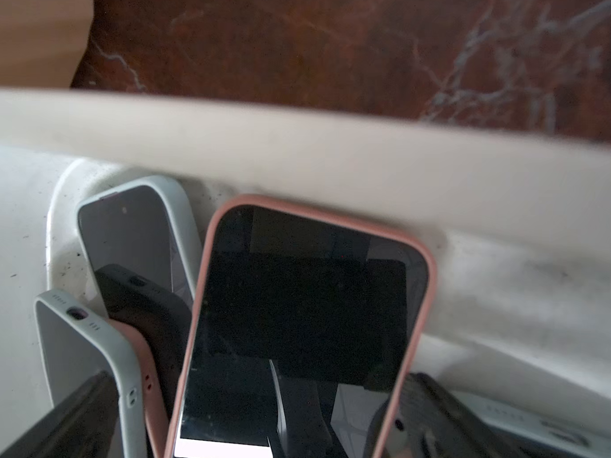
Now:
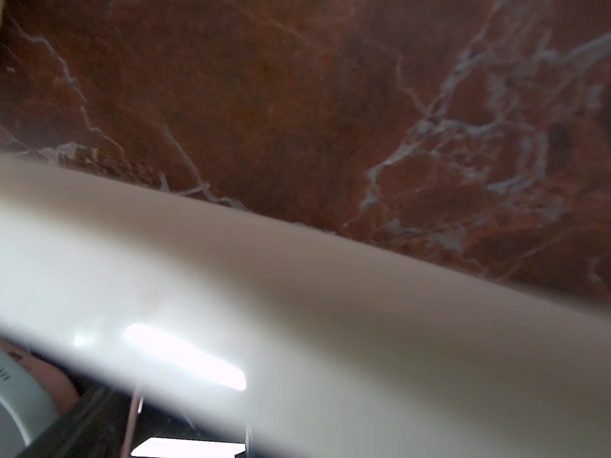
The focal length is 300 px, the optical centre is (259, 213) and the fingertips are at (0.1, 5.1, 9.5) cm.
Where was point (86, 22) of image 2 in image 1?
[152, 39]
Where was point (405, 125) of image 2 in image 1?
[424, 98]
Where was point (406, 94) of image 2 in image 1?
[423, 71]
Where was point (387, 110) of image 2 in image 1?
[407, 87]
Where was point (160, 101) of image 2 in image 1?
[213, 96]
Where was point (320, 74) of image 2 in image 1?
[347, 62]
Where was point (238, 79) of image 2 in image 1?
[278, 73]
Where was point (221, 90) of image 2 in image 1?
[263, 84]
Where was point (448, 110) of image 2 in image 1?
[462, 81]
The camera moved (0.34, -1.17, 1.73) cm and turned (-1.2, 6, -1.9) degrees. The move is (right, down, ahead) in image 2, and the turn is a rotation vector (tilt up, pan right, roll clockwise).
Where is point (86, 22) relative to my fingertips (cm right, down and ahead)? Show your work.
Match in image 1: (152, 39)
Lens distortion: small
Without the rotation = (152, 39) rotated by (1.2, -6, 1.9) degrees = (120, 18)
Parallax in x = 120 - 86 = 34 px
Pixels from centre = 120 - 259 = -139 px
Depth = (focal length * move right - pixels from centre * move ahead) / parallax = (300 * 0.34 - (-139) * 1.73) / 34 = (102 - (-240.47)) / 34 = 342.47 / 34 = 10.1 cm
Right of the camera ≈ -5.8 cm
Down from the camera ≈ -6.0 cm
Offset = (right, down, depth) - fingertips = (-5.8, -6.0, 10.1) - (0.1, 5.1, 9.5) = (-5.9, -11.1, 0.6) cm
Between the fingers? no
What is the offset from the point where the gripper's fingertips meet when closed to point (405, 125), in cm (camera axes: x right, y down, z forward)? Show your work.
Match in image 1: (424, 98)
Lens distortion: small, but non-square pixels can throw off triangulation
Depth ≈ 8.0 cm
Right of the camera = (x - centre x) * depth / focal length = (405 - 259) * 8.0 / 300 = 3.9 cm
Down from the camera = (y - centre y) * depth / focal length = (125 - 213) * 8.0 / 300 = -2.3 cm
Offset = (right, down, depth) - fingertips = (3.9, -2.3, 8.0) - (0.1, 5.1, 9.5) = (3.8, -7.4, -1.5) cm
Between the fingers? no
